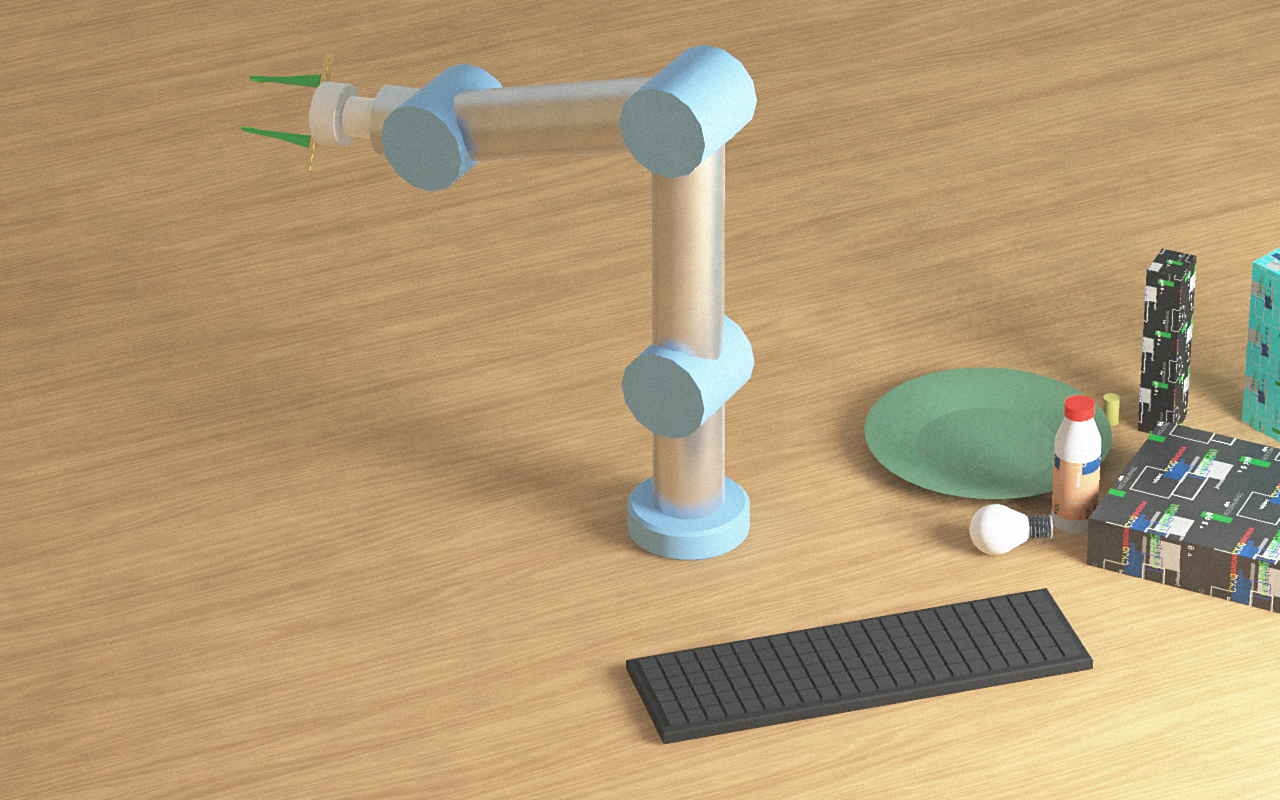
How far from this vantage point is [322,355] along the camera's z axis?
517.0 cm

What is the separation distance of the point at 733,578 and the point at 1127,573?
0.394 metres

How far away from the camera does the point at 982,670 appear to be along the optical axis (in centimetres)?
463.2

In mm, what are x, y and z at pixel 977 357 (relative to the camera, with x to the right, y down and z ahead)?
(363, -46, 5156)

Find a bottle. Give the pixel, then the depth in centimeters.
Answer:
[1076,466], 482.2 centimeters

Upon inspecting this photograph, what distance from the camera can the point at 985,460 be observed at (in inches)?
195.80

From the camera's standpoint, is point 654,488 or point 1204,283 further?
point 1204,283

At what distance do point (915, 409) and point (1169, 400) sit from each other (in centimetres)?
26.7

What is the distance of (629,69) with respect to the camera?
18.776 feet

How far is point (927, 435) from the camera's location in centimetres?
501.6

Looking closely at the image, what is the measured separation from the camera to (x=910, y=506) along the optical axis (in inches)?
193.22

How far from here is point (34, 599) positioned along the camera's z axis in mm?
4776

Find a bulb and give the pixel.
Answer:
(1006, 528)

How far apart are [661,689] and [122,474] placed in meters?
0.695

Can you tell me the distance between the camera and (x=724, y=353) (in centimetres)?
475.4

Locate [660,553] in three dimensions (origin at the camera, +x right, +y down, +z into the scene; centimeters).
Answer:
(2.1, 15.4, 482.5)

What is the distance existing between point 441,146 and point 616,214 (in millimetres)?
675

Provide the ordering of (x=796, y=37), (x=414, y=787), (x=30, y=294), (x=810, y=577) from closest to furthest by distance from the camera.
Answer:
(x=414, y=787)
(x=810, y=577)
(x=30, y=294)
(x=796, y=37)

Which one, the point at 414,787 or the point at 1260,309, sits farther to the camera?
the point at 1260,309
